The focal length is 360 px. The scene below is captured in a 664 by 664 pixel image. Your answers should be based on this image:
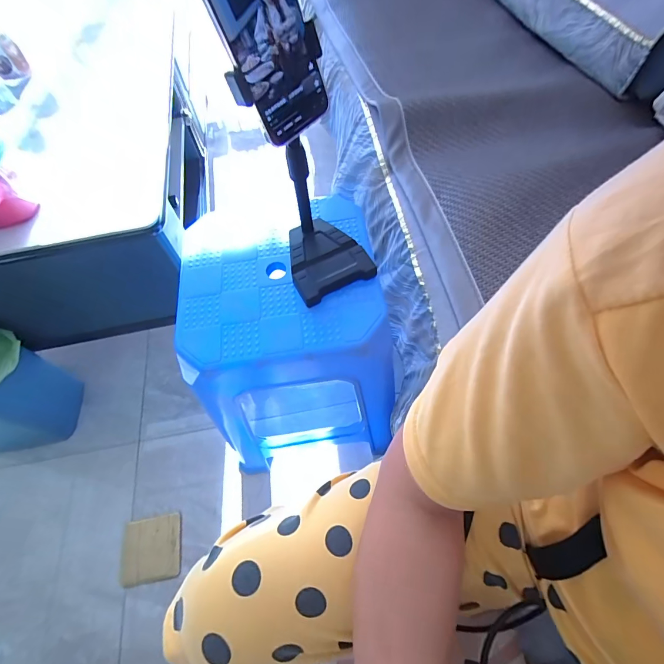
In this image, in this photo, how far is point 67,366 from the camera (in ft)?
3.184

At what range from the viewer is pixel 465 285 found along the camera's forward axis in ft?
1.631

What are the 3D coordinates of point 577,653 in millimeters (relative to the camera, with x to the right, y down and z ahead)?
(204, 267, 302)

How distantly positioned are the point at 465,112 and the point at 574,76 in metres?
0.250

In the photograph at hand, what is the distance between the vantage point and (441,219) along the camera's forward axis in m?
0.546

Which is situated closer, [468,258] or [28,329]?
[468,258]

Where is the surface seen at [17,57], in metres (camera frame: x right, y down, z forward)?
(-0.687, -0.601, 0.794)

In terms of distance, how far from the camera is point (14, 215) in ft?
1.899

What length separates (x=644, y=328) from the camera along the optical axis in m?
0.121

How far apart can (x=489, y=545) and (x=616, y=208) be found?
304mm

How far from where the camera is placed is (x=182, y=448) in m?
0.853

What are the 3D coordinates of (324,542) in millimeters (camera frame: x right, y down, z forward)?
(-6, 178, 307)

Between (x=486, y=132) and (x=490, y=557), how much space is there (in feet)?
2.164

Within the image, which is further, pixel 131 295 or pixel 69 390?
pixel 69 390

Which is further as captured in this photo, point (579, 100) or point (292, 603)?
point (579, 100)

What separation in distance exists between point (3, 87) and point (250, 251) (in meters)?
0.831

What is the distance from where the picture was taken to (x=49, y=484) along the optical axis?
2.807ft

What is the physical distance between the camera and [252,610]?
0.281 meters

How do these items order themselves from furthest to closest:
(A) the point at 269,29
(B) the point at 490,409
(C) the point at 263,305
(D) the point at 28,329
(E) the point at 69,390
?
1. (E) the point at 69,390
2. (D) the point at 28,329
3. (C) the point at 263,305
4. (A) the point at 269,29
5. (B) the point at 490,409

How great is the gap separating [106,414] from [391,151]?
95.1cm

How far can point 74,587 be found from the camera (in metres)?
0.759

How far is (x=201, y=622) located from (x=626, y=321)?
0.342 meters

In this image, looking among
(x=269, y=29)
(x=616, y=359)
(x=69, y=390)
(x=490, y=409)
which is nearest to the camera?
(x=616, y=359)
